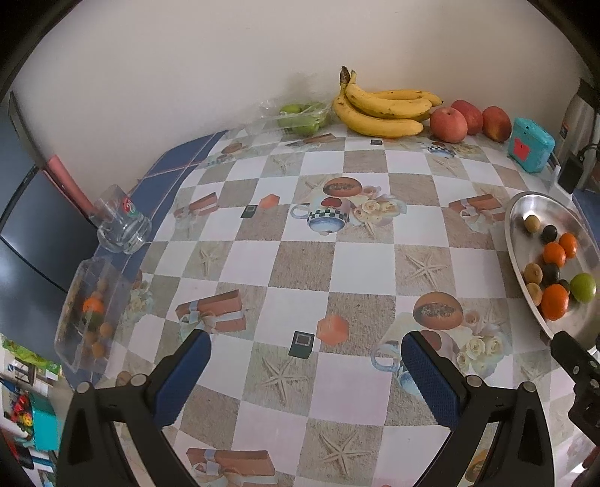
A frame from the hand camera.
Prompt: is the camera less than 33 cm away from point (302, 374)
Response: yes

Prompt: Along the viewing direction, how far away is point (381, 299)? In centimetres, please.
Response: 21.1 cm

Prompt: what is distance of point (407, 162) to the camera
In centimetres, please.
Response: 29.9 cm

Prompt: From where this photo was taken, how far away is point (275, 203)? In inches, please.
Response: 12.2 in

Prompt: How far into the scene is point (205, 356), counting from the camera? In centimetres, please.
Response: 9.8 cm

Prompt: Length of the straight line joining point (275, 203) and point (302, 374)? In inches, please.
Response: 8.7 in

